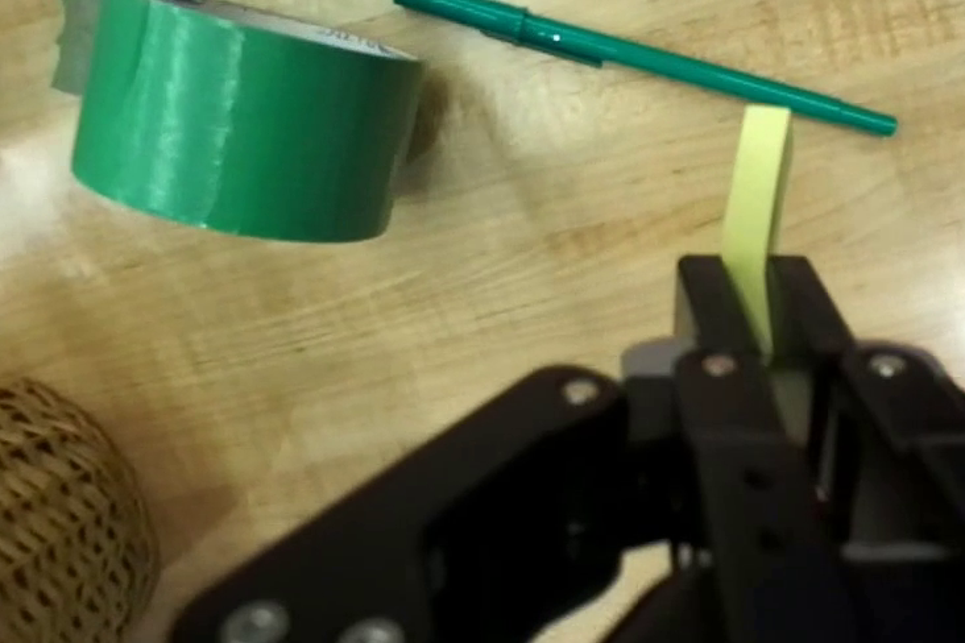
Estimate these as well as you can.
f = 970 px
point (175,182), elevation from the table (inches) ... 3.4
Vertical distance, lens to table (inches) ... 11.7
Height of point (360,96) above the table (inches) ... 2.7
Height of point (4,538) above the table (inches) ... 2.9
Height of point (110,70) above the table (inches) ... 3.1
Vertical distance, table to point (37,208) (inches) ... 0.0
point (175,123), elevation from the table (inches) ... 3.4
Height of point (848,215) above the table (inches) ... 0.0
